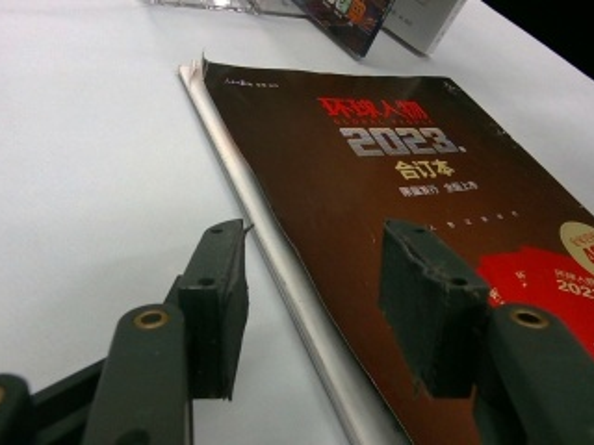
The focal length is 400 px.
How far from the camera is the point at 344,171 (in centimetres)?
19.9

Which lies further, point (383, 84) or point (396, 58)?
point (396, 58)

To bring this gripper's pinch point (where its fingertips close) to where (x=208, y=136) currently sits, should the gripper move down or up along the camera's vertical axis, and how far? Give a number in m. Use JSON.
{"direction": "up", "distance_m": 0.049}

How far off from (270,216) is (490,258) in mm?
105

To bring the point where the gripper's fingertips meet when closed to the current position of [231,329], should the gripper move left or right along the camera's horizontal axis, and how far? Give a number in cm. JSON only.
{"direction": "left", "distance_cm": 1.8}

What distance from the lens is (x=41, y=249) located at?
126mm

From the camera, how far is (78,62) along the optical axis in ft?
0.65

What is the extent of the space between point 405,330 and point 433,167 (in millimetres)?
157

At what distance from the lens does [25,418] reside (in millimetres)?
52

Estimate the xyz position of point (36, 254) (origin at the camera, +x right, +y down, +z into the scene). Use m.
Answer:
(-0.083, 0.010, 0.124)

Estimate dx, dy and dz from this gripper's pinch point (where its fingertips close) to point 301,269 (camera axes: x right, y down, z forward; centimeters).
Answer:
(-0.4, 1.0, 3.8)

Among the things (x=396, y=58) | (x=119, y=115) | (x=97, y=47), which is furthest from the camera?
(x=396, y=58)

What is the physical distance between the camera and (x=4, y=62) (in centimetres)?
18.0

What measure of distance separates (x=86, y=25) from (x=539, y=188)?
28.1 centimetres

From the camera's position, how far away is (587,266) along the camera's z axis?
0.682ft

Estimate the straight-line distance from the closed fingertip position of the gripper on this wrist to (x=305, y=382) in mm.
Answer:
44

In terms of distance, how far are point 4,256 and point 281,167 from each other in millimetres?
111

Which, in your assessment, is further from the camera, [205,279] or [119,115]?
[119,115]

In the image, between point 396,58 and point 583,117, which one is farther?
point 583,117

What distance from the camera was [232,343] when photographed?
0.08 meters

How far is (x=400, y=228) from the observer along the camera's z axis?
0.10 m

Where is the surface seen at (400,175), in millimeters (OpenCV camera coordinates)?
(53, -25, 211)

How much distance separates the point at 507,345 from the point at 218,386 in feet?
0.16

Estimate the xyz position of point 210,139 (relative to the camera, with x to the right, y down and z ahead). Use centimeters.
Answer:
(-4.1, -3.9, 18.9)

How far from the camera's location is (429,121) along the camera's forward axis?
263mm

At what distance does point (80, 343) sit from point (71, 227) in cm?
4.4

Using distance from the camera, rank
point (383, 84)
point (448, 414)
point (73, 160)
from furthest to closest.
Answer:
point (383, 84) > point (73, 160) > point (448, 414)
